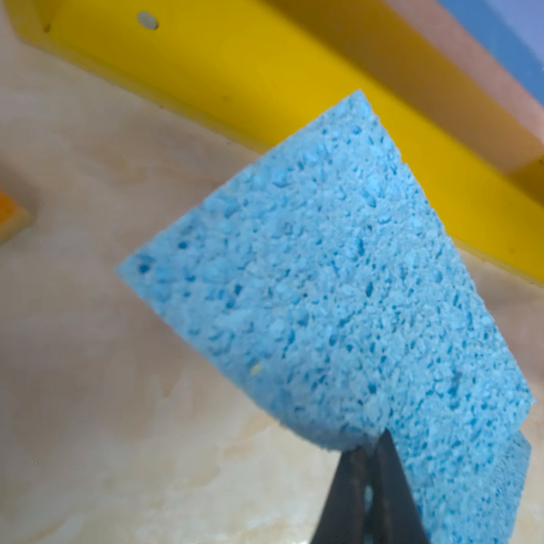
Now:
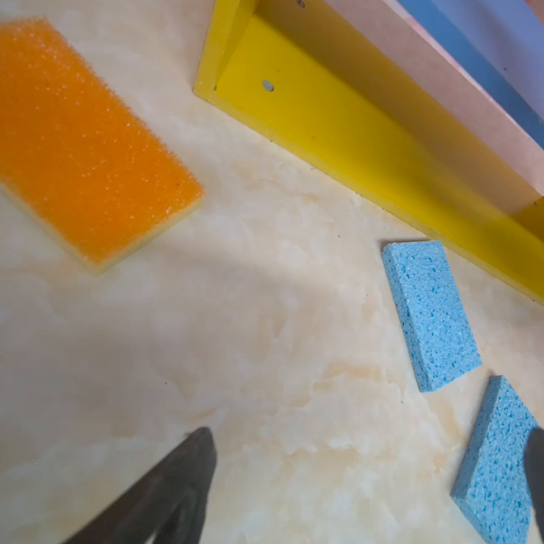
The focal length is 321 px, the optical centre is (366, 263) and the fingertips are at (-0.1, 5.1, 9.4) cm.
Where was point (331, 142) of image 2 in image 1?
[256, 102]
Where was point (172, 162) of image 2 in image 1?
out of view
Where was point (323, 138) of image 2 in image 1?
[243, 98]
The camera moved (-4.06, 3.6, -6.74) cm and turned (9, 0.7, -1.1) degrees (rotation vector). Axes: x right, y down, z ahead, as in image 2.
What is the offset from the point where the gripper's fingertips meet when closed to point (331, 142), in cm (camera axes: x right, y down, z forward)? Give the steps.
In image 1: (256, 102)
Lens distortion: small
With the camera's turn undone = (256, 102) rotated by (-9, -0.7, 1.1) degrees = (261, 159)
Parallax in x = 261 - 331 = -70 px
Pixels from centre = 261 - 366 = -105 px
Depth = (focal length × move right - pixels from centre × move ahead) / parallax = (321 × (-4.06) - (-105) × (-6.74)) / (-70) = (-1303.26 - 707.7) / (-70) = -2010.96 / (-70) = 28.7 cm
Right of the camera ≈ -3.1 cm
Down from the camera ≈ -10.2 cm
From the fingertips = (right, down, depth) - fingertips = (-3.1, -10.2, 28.7) - (-0.1, 5.1, 9.4) = (-3.0, -15.3, 19.3) cm
Between the fingers? no
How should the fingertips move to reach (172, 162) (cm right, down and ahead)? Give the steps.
In image 1: out of view, so can't triangulate
Depth by eye ≈ 18.7 cm
Right of the camera ≈ -11.3 cm
Down from the camera ≈ -5.5 cm
From the fingertips = (right, down, depth) - fingertips = (-11.3, -5.5, 18.7) - (-0.1, 5.1, 9.4) = (-11.2, -10.6, 9.3) cm
Between the fingers? no
